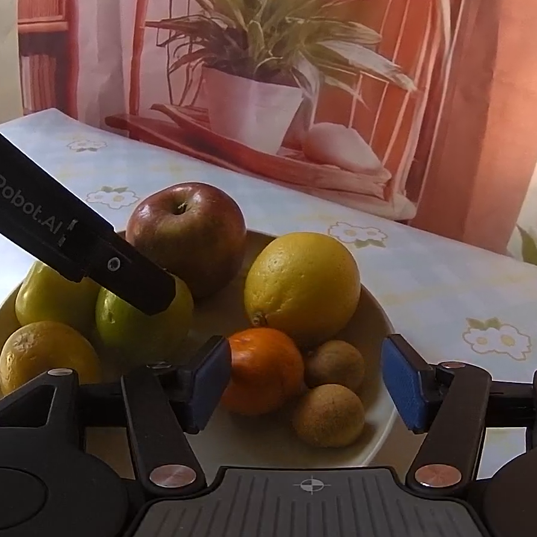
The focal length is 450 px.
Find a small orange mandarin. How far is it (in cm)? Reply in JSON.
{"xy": [264, 378], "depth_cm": 16.2}
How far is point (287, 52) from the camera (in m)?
0.45
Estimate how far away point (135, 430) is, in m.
0.07
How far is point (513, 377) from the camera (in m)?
0.22
